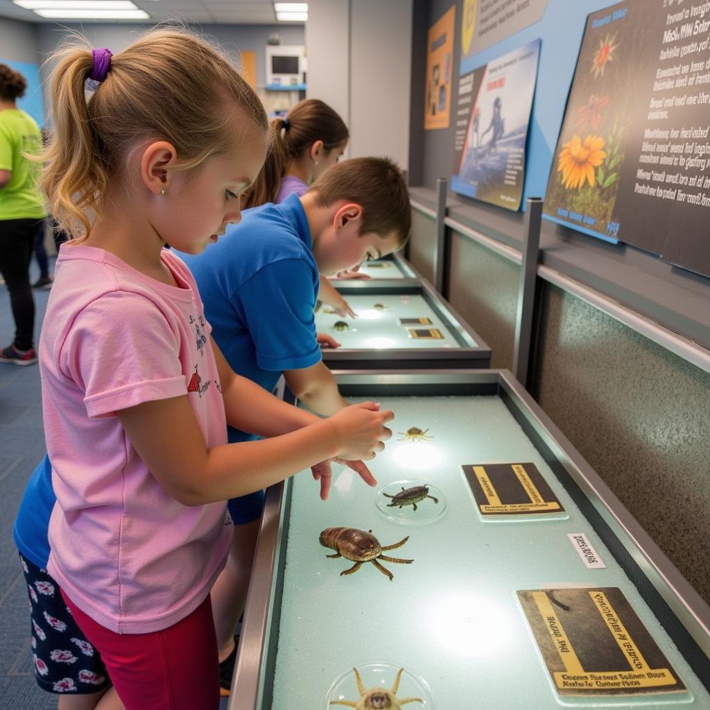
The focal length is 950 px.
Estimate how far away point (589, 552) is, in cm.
121.3
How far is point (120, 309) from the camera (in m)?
1.03
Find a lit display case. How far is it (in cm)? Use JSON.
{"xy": [399, 328], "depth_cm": 206.8}
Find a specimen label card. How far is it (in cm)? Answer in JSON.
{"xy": [595, 643], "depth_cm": 108.7}
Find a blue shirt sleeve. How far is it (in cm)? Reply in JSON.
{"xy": [280, 315], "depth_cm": 138.1}
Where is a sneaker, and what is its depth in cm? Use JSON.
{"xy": [227, 671], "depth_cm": 162.4}
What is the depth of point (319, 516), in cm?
129.3
